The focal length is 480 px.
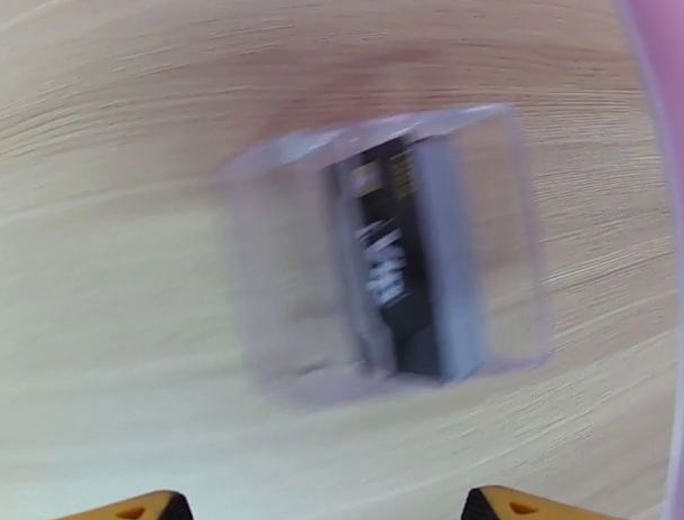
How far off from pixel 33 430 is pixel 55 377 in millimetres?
36

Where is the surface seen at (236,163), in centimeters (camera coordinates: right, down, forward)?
(-4.9, -4.5, 21.2)

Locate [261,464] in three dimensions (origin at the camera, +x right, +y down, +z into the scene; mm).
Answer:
(-39, 99, 213)

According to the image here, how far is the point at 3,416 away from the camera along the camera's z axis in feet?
0.616

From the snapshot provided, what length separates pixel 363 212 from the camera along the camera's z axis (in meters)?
0.176

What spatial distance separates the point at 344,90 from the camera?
22.2cm

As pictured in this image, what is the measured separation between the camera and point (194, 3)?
208 mm

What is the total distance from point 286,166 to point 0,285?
0.517ft

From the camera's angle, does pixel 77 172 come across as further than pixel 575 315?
No

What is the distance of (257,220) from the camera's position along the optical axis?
0.702 feet

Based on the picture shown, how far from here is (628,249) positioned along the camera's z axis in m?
0.254

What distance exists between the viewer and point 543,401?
9.51 inches

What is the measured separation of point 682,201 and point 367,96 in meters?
0.252

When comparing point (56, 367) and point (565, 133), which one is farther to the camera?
point (565, 133)

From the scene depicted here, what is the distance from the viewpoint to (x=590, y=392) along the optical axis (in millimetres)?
248

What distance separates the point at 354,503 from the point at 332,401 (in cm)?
5.9
